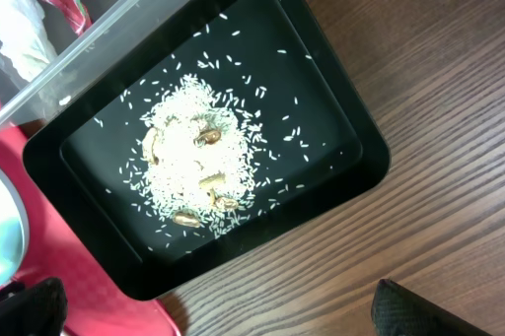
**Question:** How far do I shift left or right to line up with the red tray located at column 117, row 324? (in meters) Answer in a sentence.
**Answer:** Laterally, the red tray lies away from the gripper tips by 0.121 m left.

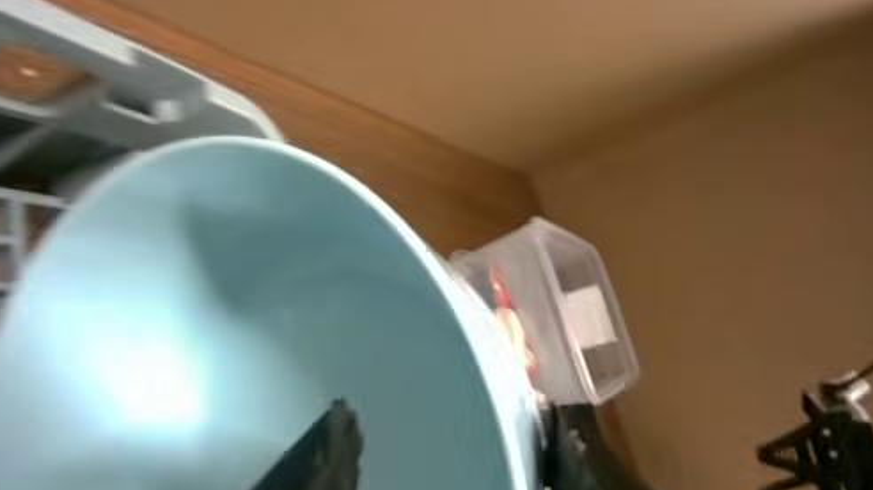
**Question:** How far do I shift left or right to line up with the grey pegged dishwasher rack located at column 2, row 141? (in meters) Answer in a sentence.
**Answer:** Laterally, the grey pegged dishwasher rack lies away from the gripper tips by 0.148 m left.

